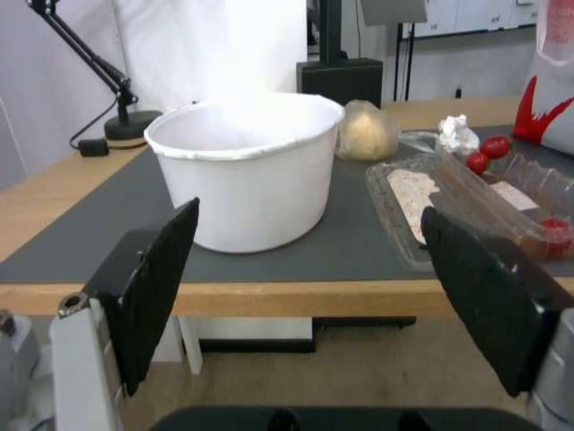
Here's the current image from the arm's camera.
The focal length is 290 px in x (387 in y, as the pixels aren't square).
the point at <155, 126> depth (from camera) = 34.0 cm
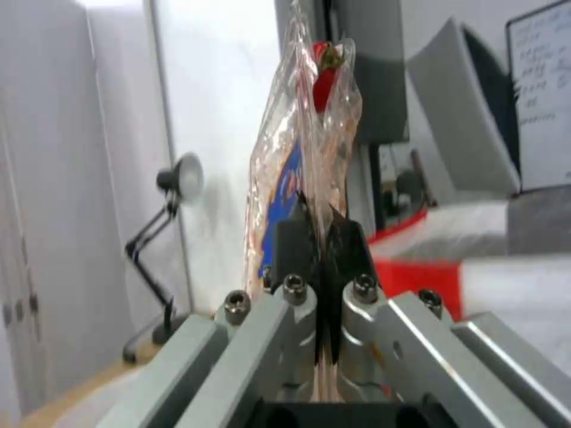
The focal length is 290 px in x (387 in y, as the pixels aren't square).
the point at <225, 251> depth (from camera) = 107.2 cm
